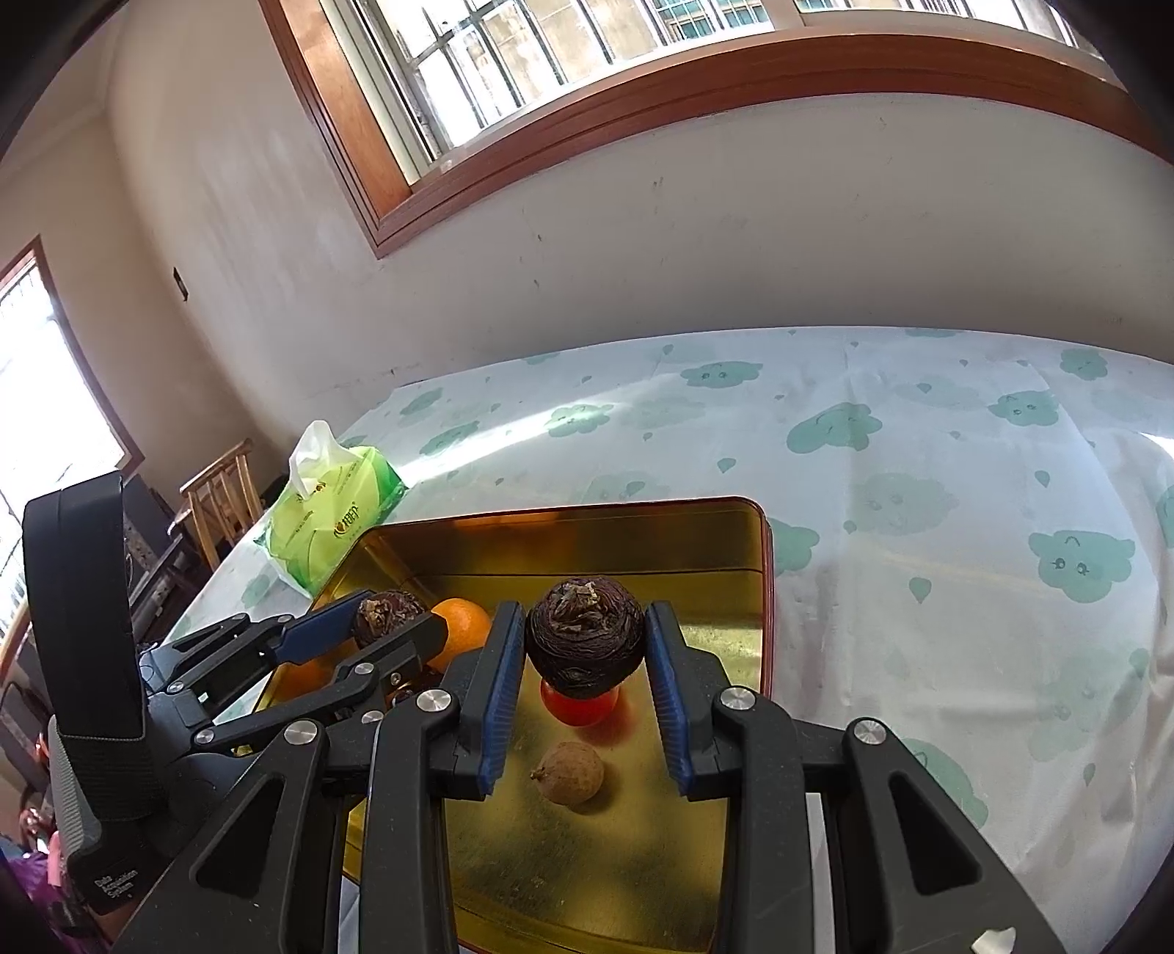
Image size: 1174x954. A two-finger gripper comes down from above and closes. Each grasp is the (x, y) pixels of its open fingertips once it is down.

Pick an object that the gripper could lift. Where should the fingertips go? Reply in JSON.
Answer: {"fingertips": [[544, 746], [616, 813]]}

